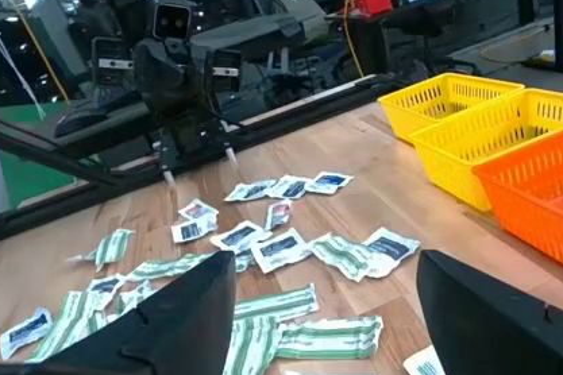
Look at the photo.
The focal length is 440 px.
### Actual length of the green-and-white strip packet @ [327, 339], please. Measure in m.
It measures roughly 0.072 m.

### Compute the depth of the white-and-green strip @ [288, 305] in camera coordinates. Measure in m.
Somewhere near 0.360 m.

